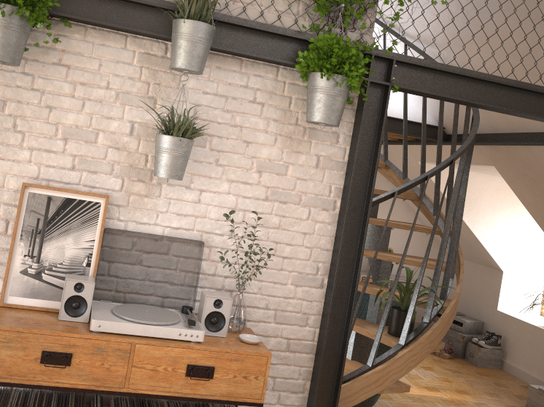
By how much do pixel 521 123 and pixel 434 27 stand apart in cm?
103

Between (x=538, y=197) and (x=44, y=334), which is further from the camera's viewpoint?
(x=538, y=197)

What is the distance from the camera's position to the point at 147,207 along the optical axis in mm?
3258

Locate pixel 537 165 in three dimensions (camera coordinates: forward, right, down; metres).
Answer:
(5.48, 2.22, -0.32)

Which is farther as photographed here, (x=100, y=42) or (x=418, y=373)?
(x=418, y=373)

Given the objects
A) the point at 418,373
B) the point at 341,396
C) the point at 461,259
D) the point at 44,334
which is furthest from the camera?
the point at 418,373

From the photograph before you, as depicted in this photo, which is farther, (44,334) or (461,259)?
(461,259)

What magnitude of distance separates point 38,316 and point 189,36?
1457 mm

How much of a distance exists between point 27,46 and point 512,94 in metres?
2.65

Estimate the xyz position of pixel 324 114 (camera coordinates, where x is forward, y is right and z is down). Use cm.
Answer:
(320, 26, -44)

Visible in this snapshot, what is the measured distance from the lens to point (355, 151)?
11.3ft

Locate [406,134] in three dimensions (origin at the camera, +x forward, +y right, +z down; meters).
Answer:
(5.50, 1.14, -0.59)

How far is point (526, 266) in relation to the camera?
26.2 feet

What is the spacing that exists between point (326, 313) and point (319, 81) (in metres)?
1.24

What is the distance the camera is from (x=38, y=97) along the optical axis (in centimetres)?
307

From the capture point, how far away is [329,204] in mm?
3521

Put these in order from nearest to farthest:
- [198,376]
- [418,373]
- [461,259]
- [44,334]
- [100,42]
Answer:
[44,334] < [198,376] < [100,42] < [461,259] < [418,373]

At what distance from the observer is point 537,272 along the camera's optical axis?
804 cm

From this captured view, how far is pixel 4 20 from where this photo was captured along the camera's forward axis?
274 centimetres

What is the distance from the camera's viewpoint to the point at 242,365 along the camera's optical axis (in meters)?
2.99

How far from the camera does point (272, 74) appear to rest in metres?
3.37

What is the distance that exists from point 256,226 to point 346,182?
0.54 metres

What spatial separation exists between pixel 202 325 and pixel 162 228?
0.53 meters
